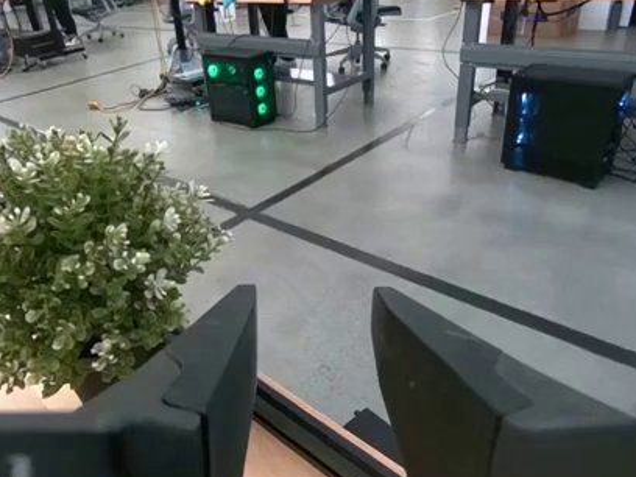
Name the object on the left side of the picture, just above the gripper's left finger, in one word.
Plant
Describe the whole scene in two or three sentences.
Two dark gripper fingers reach into the bottom of the view, with a leafy plant with pale tips beside them on the left and a light wooden surface edged in black below. Beyond is a grey floor crossed by dark lines, with grey-framed workbenches, office chairs and loose cables. Two black computer towers sit on the floor, one glowing green and the other blue, and people's legs are partly visible at the top.
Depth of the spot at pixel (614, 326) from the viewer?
5.5 feet
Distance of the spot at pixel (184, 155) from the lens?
10.3 feet
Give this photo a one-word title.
Workshop
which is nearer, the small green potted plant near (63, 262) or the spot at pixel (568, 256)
the small green potted plant near (63, 262)
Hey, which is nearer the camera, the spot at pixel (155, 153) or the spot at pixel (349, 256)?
the spot at pixel (155, 153)
